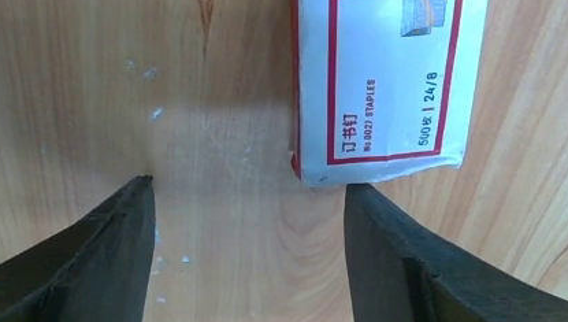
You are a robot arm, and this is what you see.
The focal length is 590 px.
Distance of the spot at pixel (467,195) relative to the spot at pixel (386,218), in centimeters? 5.9
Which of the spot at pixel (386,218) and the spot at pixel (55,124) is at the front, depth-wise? spot at pixel (386,218)
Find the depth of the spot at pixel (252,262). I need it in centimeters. 17.1
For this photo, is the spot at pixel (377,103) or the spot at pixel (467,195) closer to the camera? spot at pixel (377,103)
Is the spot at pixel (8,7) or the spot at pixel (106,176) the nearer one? spot at pixel (8,7)
